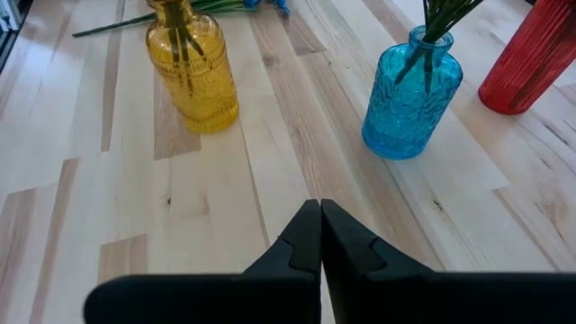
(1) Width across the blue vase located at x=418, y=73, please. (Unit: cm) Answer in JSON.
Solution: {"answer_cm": 5.8}
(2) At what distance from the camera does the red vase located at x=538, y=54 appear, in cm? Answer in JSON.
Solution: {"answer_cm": 25.3}
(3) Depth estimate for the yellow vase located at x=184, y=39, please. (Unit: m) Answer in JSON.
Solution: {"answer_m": 0.232}
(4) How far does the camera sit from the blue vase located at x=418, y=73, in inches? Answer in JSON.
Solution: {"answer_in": 8.3}
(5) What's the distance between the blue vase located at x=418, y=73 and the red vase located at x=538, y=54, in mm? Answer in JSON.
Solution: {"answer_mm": 134}
